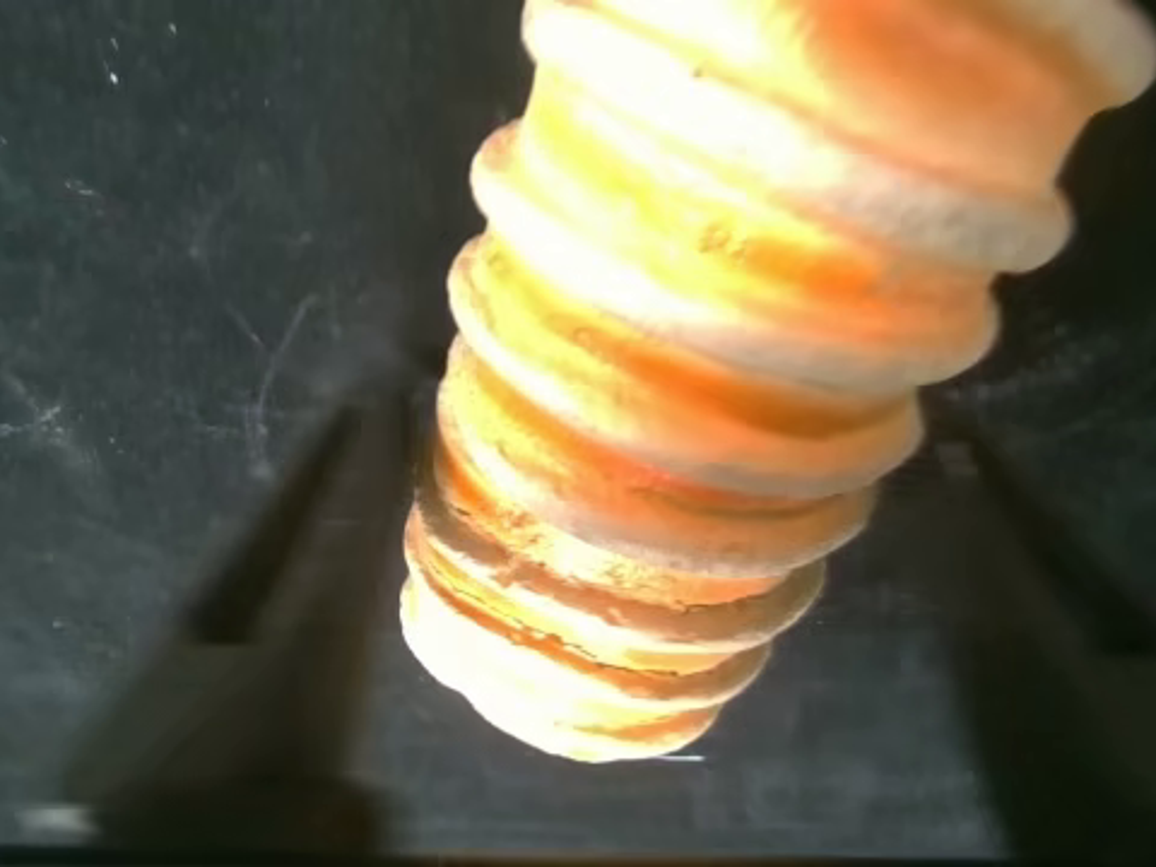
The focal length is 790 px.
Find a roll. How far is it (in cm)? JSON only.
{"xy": [750, 362], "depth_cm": 7.9}
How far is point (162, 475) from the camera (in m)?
0.150
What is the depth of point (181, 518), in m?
0.158
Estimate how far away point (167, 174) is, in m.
0.107
